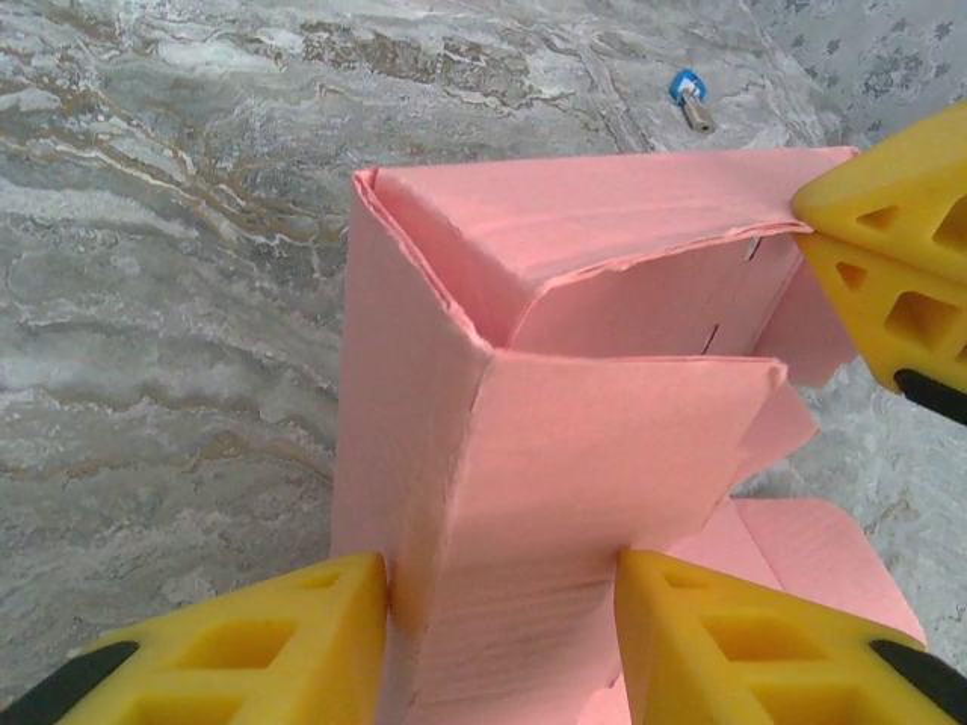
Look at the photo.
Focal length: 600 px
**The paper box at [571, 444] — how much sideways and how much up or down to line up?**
right by 8 millimetres, up by 32 millimetres

